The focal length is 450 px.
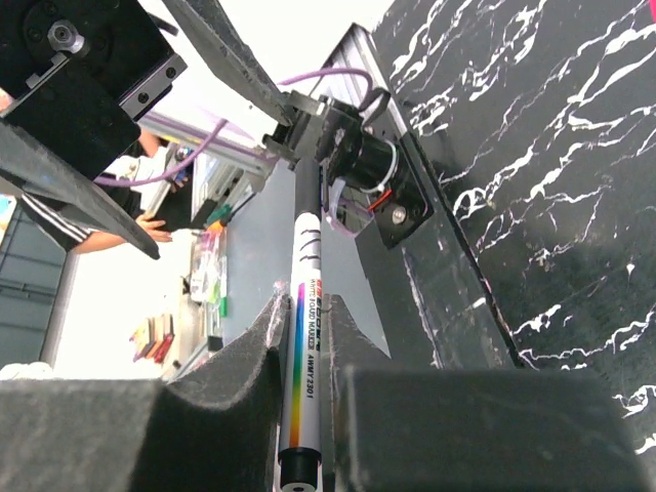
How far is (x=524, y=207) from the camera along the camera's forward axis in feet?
1.193

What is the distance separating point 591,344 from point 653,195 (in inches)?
4.17

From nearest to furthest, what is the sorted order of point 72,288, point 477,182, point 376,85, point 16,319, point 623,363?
point 623,363 < point 477,182 < point 376,85 < point 16,319 < point 72,288

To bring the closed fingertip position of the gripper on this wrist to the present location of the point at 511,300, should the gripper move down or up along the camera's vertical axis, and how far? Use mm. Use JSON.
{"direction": "down", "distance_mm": 24}

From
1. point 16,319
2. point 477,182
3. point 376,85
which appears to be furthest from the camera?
point 16,319

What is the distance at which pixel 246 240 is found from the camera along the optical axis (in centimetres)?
83.9

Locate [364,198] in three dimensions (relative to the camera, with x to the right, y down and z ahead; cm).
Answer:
(4.5, -5.9, 55.4)

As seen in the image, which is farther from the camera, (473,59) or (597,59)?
(473,59)

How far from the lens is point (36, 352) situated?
6.543 ft

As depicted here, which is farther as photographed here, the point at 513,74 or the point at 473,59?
the point at 473,59

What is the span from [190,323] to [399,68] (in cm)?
196.6

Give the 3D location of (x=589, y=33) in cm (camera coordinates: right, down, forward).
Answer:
(21.3, -17.3, 35.8)

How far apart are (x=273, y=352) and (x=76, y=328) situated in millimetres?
2436

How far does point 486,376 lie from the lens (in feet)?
0.112

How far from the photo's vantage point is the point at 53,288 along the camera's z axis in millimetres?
2198

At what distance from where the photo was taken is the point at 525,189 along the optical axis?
367 mm

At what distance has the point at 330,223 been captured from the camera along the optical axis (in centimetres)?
57.3

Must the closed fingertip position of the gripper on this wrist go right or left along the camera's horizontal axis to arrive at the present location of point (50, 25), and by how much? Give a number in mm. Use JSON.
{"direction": "left", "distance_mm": 114}

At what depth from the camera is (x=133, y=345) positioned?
2.243m

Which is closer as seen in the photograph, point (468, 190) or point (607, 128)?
point (607, 128)

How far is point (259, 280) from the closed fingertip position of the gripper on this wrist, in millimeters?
608

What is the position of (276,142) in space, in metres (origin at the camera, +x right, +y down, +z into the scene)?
(-0.052, -0.104, 0.448)

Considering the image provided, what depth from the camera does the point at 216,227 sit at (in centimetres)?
93.4

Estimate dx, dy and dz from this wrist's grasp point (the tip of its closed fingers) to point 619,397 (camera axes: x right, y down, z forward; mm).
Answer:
(187, 74, 121)

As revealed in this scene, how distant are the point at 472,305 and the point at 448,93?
237 mm

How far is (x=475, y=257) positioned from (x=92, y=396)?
1.264 ft

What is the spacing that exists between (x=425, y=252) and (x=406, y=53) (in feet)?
0.917
